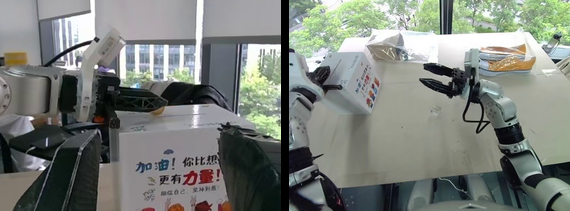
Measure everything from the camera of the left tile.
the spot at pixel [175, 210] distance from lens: 33.8 centimeters
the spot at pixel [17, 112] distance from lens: 32.2 centimeters
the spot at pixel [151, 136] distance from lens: 32.7 centimeters
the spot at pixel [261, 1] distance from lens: 87.6 centimeters
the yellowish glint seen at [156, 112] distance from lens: 39.3 centimeters
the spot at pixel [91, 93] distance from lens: 34.1 centimeters
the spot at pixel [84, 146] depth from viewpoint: 8.1 centimeters
